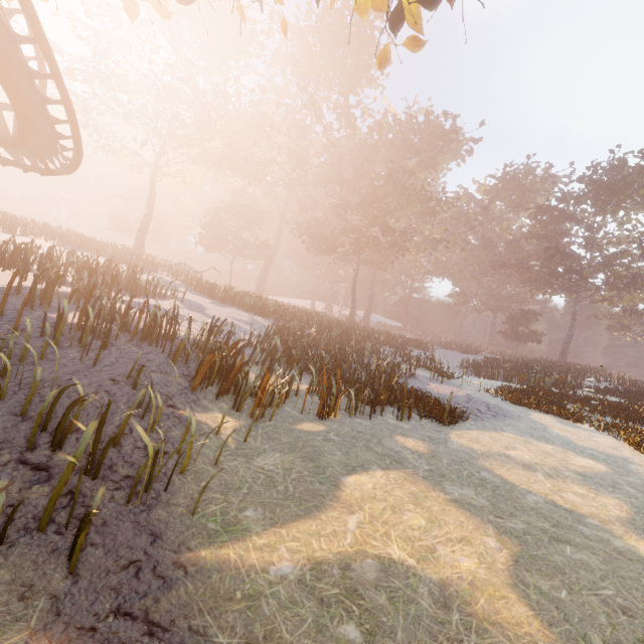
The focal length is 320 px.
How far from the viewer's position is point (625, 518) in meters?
5.65

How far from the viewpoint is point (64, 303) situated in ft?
21.6

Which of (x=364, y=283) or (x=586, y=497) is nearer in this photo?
(x=586, y=497)

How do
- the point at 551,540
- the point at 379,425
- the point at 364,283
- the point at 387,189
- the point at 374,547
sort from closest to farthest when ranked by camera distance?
the point at 374,547 < the point at 551,540 < the point at 379,425 < the point at 387,189 < the point at 364,283

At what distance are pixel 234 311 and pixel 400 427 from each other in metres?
15.5

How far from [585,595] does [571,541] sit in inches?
45.6

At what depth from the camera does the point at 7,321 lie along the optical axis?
22.9 ft

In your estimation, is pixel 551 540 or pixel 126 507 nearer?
pixel 126 507

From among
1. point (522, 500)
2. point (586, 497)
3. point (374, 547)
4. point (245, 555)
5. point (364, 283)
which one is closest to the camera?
point (245, 555)

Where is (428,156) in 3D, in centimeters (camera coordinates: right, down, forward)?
(1622, -2529, 4919)

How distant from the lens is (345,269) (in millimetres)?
70625

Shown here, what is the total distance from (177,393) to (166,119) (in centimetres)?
3142

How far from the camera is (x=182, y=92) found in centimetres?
2630

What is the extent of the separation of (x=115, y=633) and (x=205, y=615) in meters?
0.66

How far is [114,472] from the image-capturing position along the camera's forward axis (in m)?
3.99

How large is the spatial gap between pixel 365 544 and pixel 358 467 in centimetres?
205

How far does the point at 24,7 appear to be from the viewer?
15.0ft

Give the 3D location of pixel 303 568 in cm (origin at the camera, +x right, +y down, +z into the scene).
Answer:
(-20, 264, 346)

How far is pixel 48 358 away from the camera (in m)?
5.95

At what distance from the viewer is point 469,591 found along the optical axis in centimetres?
356

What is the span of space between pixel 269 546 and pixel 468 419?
8458mm

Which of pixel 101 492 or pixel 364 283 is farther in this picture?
pixel 364 283

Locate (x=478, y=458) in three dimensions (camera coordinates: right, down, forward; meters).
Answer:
(3.60, 3.14, 7.41)
